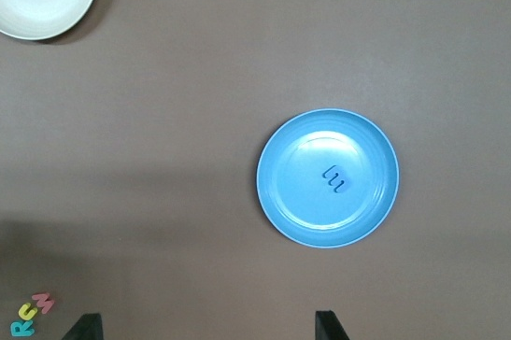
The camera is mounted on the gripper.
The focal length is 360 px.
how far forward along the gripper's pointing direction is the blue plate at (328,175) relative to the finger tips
36.1 centimeters or so.
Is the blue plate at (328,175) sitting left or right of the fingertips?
Should be right.
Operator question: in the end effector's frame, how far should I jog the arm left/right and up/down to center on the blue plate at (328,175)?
It's 15.0 centimeters to the right and 3.3 centimeters up.
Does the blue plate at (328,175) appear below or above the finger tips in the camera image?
The blue plate at (328,175) appears above the finger tips in the camera image.
